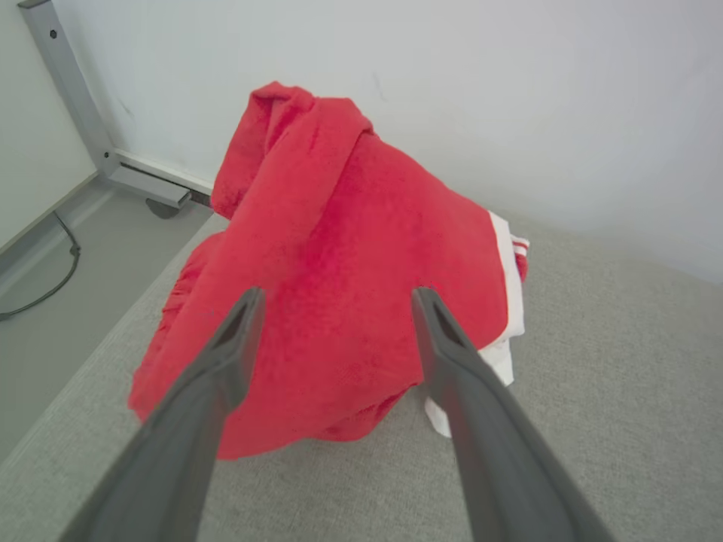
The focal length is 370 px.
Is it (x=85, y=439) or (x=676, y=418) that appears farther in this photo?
(x=676, y=418)

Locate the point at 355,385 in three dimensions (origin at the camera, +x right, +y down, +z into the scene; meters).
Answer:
(-0.002, 0.046, 0.151)

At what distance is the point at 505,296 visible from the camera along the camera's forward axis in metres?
0.193

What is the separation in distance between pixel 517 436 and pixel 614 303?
256mm

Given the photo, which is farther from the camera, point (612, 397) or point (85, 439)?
point (612, 397)

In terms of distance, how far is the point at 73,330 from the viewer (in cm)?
55.5

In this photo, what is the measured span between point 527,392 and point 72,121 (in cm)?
74.5

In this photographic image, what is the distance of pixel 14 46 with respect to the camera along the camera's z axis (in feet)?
1.421

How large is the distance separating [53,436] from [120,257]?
0.527 m

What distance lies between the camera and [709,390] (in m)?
0.238

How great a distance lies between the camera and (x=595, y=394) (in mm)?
227

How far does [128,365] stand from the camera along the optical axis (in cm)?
22.2

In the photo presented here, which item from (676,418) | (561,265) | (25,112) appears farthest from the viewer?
(25,112)

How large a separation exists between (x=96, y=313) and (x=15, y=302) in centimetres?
15.3

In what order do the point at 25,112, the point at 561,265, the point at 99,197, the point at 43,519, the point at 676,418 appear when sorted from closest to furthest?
the point at 43,519
the point at 676,418
the point at 561,265
the point at 25,112
the point at 99,197

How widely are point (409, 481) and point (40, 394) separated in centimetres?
57.8

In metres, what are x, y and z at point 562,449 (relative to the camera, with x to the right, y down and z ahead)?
(0.108, 0.096, 0.206)

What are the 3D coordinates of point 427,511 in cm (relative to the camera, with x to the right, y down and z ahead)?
(3.2, 11.8, 18.4)

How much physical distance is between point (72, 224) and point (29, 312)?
18.4 centimetres

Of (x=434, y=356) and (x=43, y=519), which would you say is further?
(x=43, y=519)

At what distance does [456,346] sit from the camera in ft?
0.265

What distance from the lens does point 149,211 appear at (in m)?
0.706

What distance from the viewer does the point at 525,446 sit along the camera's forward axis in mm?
61
